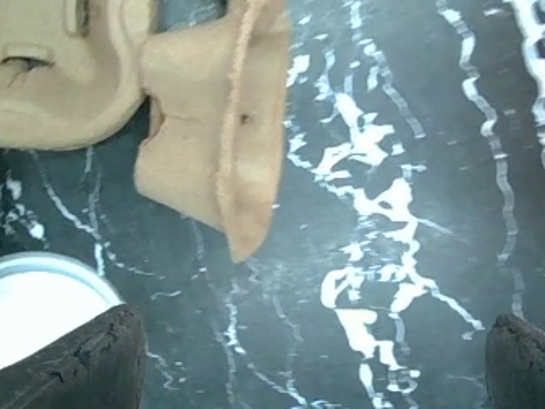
I want to know how far point (33, 388) is from the camera.
Options: 5.5 centimeters | 9.8 centimeters
-> 9.8 centimeters
When you look at this picture and think about how far things are from the camera, which would you say is nearer, point (101, 67) or point (537, 207)?
Options: point (101, 67) | point (537, 207)
-> point (101, 67)
Taking point (15, 328) as the closer one, how much farther is point (466, 325)?
Options: 5.6 centimeters | 2.7 centimeters | 11.9 centimeters
-> 5.6 centimeters
Point (261, 272) is how far from the camera?
Options: 35.3 centimeters | 23.7 centimeters
-> 35.3 centimeters
How much distance separates the camera from point (385, 199)?
Options: 11.1 centimeters | 35.4 centimeters | 19.8 centimeters
-> 35.4 centimeters
Find the real distance, not the image one, between point (261, 272) and point (15, 328).
Options: 7.7 centimeters | 17.6 centimeters | 5.1 centimeters | 11.7 centimeters
-> 11.7 centimeters
